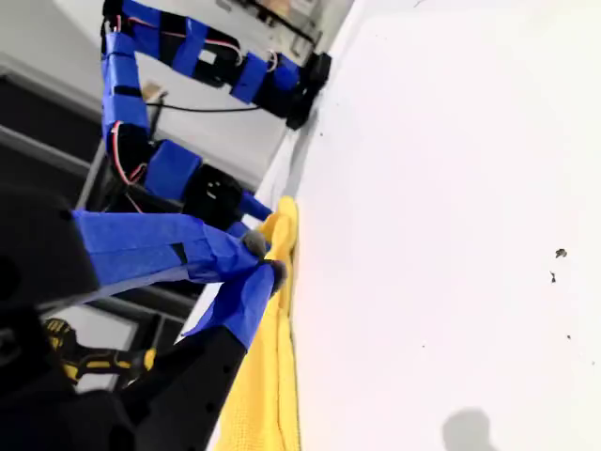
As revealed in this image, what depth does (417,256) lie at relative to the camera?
207 millimetres

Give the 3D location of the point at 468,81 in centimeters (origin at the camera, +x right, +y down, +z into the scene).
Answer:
(9.0, -7.9, 23.4)

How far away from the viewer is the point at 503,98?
19.7 cm

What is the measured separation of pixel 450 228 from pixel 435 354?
0.188 feet

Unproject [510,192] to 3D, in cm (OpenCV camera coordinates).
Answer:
(8.2, -1.3, 16.8)

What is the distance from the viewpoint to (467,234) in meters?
0.181

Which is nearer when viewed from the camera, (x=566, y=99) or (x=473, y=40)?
(x=566, y=99)

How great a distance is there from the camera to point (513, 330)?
140 mm

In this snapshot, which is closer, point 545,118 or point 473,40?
point 545,118

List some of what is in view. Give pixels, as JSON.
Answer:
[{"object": "towel", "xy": [271, 375]}]

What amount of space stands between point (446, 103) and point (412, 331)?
0.443 ft

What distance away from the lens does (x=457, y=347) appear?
159 millimetres

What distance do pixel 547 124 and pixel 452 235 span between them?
0.057 m

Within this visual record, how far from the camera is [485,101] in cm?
20.9

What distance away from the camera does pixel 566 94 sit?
0.162 metres

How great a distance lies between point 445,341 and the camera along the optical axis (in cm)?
16.6

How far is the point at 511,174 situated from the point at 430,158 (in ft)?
0.225

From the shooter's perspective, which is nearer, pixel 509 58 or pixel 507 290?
pixel 507 290
